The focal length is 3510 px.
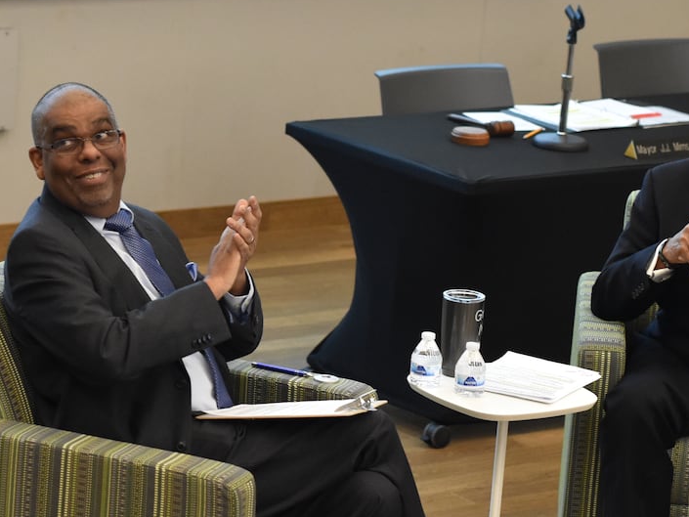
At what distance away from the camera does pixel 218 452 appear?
22.2 ft

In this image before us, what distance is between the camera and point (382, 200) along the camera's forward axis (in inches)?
396

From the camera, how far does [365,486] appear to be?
6.63 meters

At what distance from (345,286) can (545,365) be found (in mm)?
5072

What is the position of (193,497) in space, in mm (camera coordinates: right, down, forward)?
(-263, 418, 6118)

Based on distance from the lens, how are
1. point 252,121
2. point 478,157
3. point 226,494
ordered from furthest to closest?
point 252,121, point 478,157, point 226,494

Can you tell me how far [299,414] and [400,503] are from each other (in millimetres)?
259

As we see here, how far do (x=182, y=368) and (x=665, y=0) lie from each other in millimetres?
8990

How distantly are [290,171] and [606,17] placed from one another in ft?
6.24

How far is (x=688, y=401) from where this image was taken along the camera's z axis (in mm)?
7754

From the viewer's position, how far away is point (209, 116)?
44.7 ft

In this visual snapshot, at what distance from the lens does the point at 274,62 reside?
543 inches

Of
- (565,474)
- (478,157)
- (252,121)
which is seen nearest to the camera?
(565,474)

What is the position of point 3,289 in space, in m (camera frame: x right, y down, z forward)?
(-0.65, 0.06, 6.74)

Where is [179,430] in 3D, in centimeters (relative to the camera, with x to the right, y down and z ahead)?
(-31, 33, 668)

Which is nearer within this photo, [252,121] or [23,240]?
[23,240]

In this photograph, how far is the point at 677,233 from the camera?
792 centimetres

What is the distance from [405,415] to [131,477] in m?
4.28

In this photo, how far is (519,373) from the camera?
24.9 ft

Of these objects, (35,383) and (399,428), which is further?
(399,428)

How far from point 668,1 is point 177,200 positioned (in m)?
2.95

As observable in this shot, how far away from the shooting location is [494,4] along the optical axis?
14672mm
